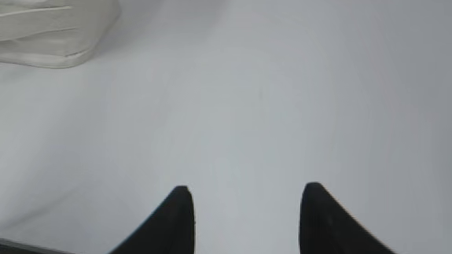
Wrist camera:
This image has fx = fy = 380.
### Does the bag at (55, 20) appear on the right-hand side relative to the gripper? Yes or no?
no

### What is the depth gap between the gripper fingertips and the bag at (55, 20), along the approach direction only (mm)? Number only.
283

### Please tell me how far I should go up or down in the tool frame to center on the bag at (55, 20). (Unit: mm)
up by 21

